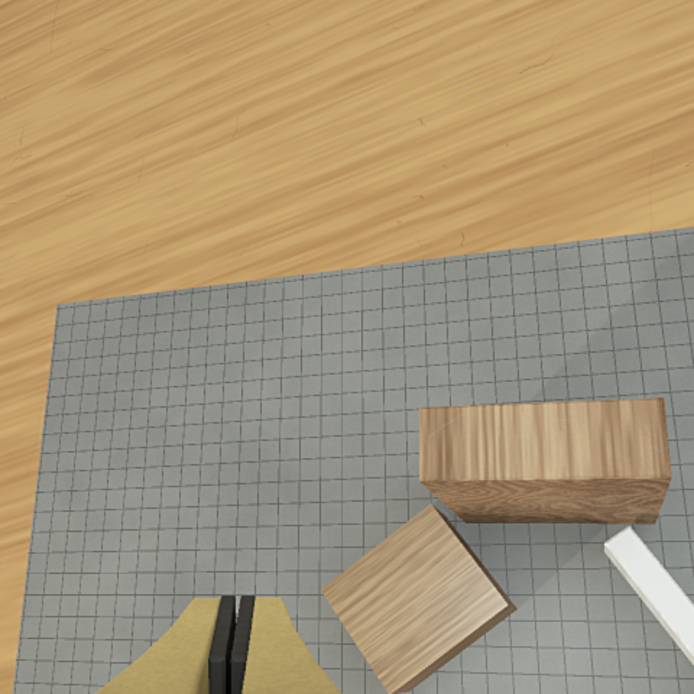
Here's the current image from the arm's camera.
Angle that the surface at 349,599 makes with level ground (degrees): 0
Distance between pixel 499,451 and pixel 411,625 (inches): 3.7
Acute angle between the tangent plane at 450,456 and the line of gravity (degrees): 90
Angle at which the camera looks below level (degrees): 66
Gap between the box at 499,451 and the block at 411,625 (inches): 0.2
